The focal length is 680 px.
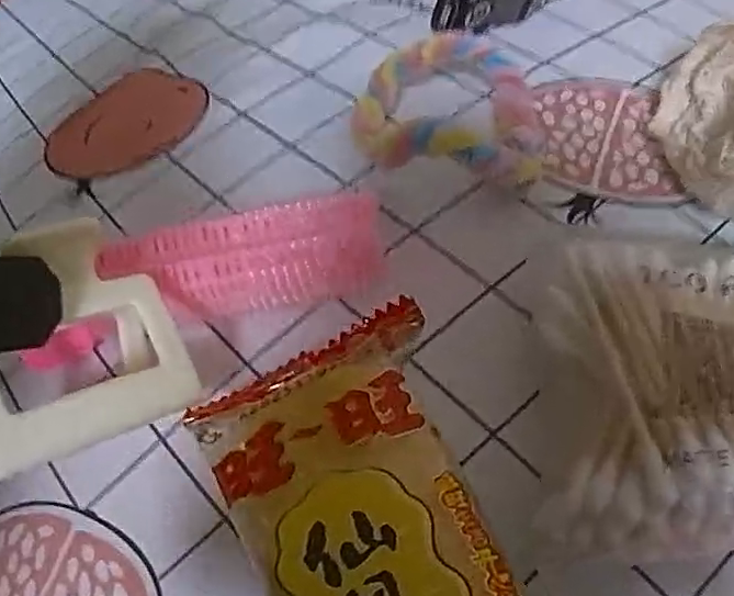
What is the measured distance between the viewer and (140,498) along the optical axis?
15.6 cm

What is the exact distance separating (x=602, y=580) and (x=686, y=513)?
3.3cm

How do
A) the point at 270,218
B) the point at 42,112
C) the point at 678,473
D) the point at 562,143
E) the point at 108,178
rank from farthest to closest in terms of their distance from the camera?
the point at 42,112, the point at 108,178, the point at 562,143, the point at 270,218, the point at 678,473

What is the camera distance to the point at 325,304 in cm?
17.9

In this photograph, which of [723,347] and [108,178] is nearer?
[723,347]

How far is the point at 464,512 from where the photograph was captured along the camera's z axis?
0.104m

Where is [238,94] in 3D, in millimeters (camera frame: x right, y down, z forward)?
(-48, -78, 244)

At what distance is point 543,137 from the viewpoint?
200 mm

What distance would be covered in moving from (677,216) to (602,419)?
0.280ft

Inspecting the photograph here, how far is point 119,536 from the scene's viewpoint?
0.151 m

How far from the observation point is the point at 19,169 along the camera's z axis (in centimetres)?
25.0

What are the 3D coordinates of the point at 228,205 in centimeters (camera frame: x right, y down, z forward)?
(-4.3, -3.0, 20.9)

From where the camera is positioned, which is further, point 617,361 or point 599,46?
point 599,46

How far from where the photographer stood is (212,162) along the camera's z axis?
8.76 inches

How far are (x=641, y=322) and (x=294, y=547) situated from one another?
0.080 meters

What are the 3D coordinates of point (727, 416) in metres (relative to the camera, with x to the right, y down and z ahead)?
(0.064, 0.019, 0.107)

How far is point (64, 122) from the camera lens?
0.860 ft

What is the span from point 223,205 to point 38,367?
75 millimetres

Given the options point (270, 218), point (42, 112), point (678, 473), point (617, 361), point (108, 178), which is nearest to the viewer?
point (678, 473)

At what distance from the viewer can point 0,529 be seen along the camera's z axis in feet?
0.517

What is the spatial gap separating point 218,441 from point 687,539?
88mm

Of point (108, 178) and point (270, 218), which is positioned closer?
point (270, 218)

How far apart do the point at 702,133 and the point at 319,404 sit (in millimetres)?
138
